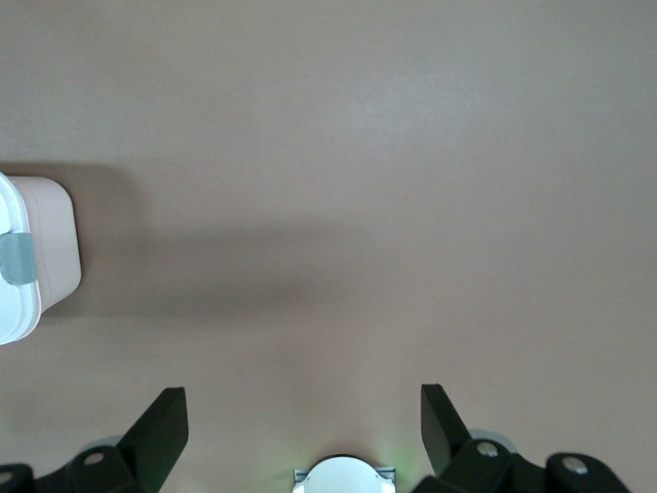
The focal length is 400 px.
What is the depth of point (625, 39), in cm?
55.3
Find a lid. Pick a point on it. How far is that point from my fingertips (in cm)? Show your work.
Where the fingertips would meet: at (304, 392), depth ≈ 16.4 cm
Lid: at (18, 287), depth ≈ 50.0 cm
Forward = object depth − fingertip depth = 50.0 − 16.4 = 33.6 cm
Right of the fingertips ≈ -38.6 cm
Down from the fingertips ≈ -1.0 cm
Distance = √(forward² + right² + down²) = √(33.6² + (-38.6)² + (-1.0)²) = 51.2 cm
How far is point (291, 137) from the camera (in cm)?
59.8
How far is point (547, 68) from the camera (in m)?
0.565
